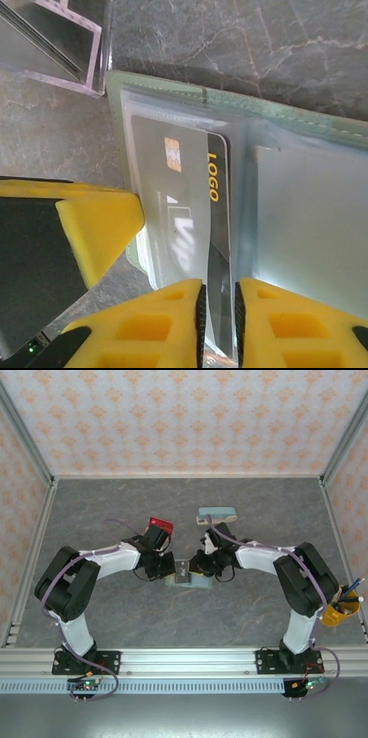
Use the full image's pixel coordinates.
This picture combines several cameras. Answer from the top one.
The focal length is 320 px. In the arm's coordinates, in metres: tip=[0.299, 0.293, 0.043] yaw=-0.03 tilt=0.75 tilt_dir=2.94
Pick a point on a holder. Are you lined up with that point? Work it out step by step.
Holder: pixel (47, 39)
Spot straight below the gripper: (250, 269)
Offset right in the picture: about -0.090 m
Offset up in the picture: about 0.073 m
Picture right, in the arm's axes = (cos(yaw), sin(yaw)) = (cos(-0.03), sin(-0.03)) = (1.000, -0.030)
Picture up, in the arm's axes = (-sin(yaw), cos(yaw)) = (0.030, 1.000)
Move = offset right * picture right + offset up * picture up = -0.090 * (1.000, -0.030) + 0.073 * (0.030, 1.000) = (-0.088, 0.076) m
Goal = tip + move = (0.299, 0.293) + (-0.088, 0.076) = (0.211, 0.369) m
Length of the move = sqrt((-0.088)^2 + 0.076^2) = 0.116 m
Lined up (within 0.02 m)? 0.116 >= 0.02, so no
